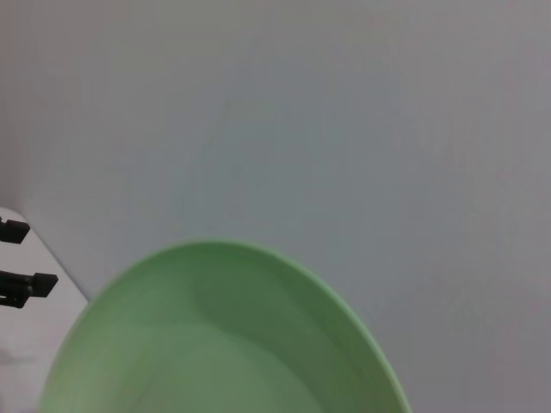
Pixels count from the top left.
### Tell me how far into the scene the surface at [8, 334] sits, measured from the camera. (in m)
About 0.575 meters.

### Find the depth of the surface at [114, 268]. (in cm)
The camera is 68.4 centimeters from the surface at [114, 268].

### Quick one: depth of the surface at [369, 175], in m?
Approximately 0.478 meters.

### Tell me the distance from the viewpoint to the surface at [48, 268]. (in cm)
I'd say 72.8 centimeters.

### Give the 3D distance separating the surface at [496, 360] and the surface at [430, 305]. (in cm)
Around 6.4 centimeters.

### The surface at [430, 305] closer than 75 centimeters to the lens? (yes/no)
Yes.

